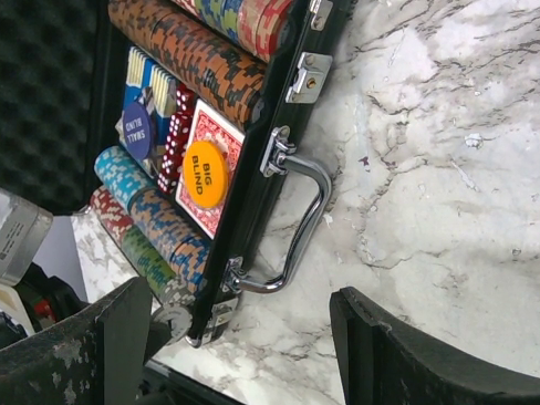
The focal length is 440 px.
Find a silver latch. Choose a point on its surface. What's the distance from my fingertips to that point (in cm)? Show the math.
Where the fingertips would meet: at (241, 299), depth ≈ 14.9 cm
Silver latch: at (313, 66), depth ≈ 23.5 cm
Ahead = object depth - fingertip depth = 23.5 - 14.9 = 8.6 cm
Right of the fingertips ≈ 3.6 cm
Down from the fingertips ≈ -11.5 cm
Distance = sqrt(ahead^2 + right^2 + down^2) = sqrt(8.6^2 + 3.6^2 + (-11.5)^2) = 14.8 cm
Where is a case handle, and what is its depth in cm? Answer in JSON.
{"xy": [279, 161], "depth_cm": 26.0}
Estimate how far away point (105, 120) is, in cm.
39.7
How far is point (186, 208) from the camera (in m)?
0.357
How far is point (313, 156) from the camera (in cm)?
27.9
